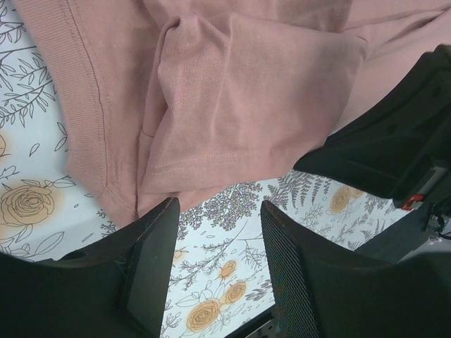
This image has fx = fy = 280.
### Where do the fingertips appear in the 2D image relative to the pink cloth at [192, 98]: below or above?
below

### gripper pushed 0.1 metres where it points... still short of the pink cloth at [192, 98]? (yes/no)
no

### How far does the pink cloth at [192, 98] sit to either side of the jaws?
left by 14 millimetres

